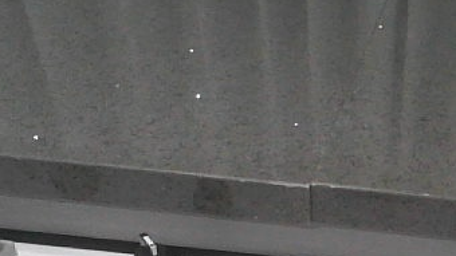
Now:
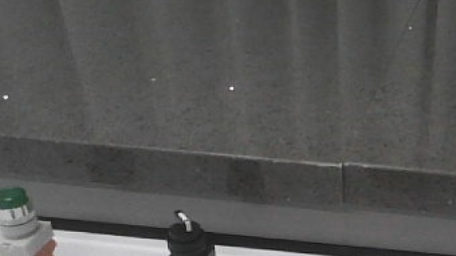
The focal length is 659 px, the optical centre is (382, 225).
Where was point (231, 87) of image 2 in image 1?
[197, 95]
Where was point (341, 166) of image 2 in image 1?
[308, 187]
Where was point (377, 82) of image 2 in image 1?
[346, 89]
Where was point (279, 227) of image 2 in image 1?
[247, 242]
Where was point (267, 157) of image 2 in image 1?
[234, 176]
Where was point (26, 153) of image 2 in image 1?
out of view
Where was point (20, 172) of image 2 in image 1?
out of view
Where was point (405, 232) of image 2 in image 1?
[373, 248]
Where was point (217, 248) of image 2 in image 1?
out of view
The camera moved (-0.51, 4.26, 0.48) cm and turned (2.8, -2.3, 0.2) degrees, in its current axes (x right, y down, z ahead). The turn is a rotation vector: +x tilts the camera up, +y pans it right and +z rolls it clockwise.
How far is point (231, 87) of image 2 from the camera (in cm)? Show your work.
In image 1: (197, 95)
Lens distortion: small
With the camera's turn undone = (197, 95) rotated by (-2.8, 2.3, -0.2) degrees = (226, 130)
Shift in y = 130 - 87 = 43 px
Pixels from centre = 130 - 225 = -95 px
Depth = (focal length * move down - pixels from centre * move ahead) / shift = (659 * 4.26 - (-95) * 0.48) / 43 = (2807.34 - (-45.6)) / 43 = 2852.94 / 43 = 66.3 cm
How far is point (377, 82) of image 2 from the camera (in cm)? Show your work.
In image 1: (346, 89)
Lens distortion: small
With the camera's turn undone = (346, 89) rotated by (-2.8, 2.3, -0.2) degrees = (372, 123)
Shift in y = 123 - 82 = 41 px
Pixels from centre = 123 - 225 = -102 px
Depth = (focal length * move down - pixels from centre * move ahead) / shift = (659 * 4.26 - (-102) * 0.48) / 41 = (2807.34 - (-48.96)) / 41 = 2856.3 / 41 = 69.7 cm
